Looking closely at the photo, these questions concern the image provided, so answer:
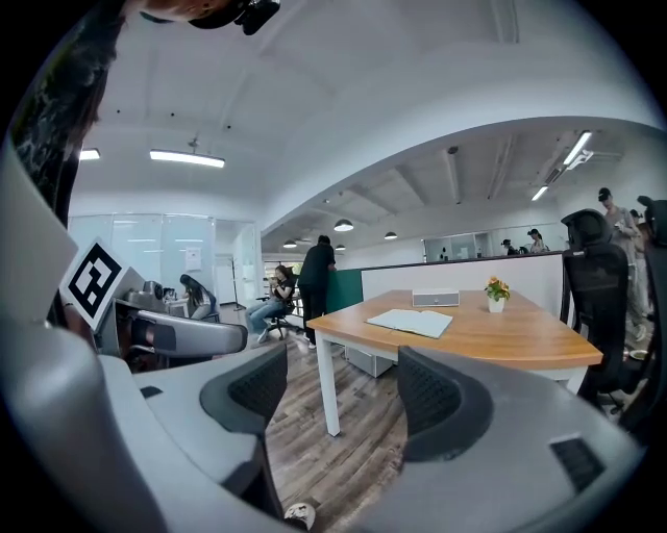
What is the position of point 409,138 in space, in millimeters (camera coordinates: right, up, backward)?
(756, 1381, -1305)

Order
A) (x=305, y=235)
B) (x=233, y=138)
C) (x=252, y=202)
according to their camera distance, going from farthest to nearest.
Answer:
(x=305, y=235) → (x=252, y=202) → (x=233, y=138)

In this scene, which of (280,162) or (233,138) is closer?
(233,138)

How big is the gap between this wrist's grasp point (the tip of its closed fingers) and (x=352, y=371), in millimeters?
1664

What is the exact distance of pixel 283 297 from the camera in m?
2.628

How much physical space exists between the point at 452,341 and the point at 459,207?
5983 millimetres

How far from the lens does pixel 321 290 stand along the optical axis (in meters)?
1.975

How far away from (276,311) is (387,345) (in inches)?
103.74

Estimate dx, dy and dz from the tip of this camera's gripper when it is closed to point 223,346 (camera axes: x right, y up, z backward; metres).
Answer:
(-0.093, -0.015, -0.005)

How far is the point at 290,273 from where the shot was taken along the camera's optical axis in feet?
8.741

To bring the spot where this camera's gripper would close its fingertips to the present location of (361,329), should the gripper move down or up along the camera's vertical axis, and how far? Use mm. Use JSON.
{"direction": "down", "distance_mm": 182}

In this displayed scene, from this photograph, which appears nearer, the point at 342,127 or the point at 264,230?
the point at 342,127

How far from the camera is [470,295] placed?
0.884 m

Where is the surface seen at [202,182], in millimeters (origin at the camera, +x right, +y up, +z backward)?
(-3033, 1941, -2631)

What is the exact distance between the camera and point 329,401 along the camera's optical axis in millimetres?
694

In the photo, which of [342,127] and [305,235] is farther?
[305,235]

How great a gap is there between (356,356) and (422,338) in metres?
1.238

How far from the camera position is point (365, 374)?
1356 millimetres

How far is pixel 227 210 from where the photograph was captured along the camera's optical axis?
3106mm

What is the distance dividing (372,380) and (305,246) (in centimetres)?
543.2

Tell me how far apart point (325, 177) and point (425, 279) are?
6.422ft

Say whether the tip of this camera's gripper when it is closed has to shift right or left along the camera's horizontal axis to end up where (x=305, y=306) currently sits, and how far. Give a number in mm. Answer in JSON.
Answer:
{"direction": "left", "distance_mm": 402}

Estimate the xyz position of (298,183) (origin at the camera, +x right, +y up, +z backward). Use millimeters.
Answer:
(-713, 1555, -2623)

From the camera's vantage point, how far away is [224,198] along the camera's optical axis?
303.2 cm

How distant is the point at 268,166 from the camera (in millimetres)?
3094

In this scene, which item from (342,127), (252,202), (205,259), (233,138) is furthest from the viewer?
(252,202)

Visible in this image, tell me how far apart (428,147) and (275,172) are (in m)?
3.282
